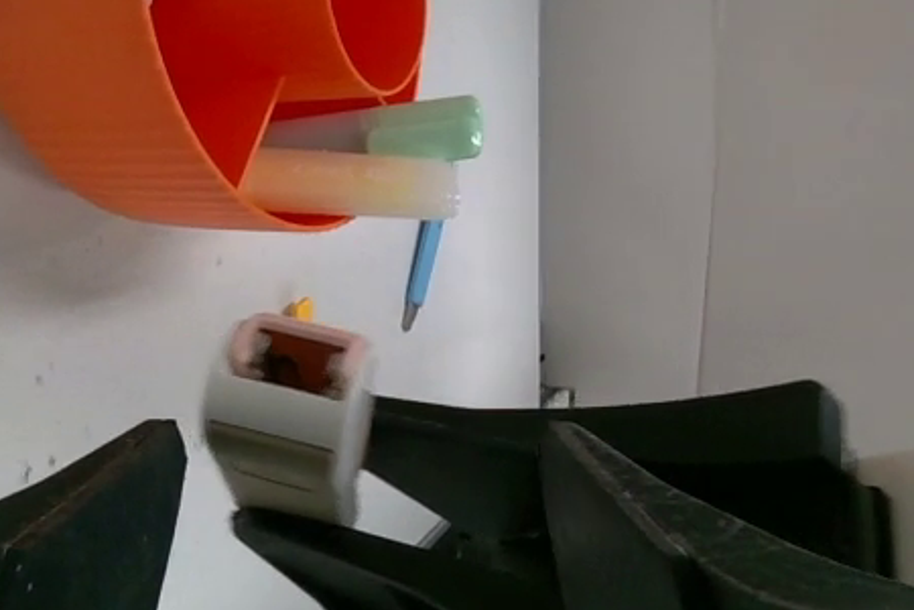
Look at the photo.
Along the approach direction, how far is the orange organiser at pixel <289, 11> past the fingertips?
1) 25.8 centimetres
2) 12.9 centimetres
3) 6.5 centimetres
2
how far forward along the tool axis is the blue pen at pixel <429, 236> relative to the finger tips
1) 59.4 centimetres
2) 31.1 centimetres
2
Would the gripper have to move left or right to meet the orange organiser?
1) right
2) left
2
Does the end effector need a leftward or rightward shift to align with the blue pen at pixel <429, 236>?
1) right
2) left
1
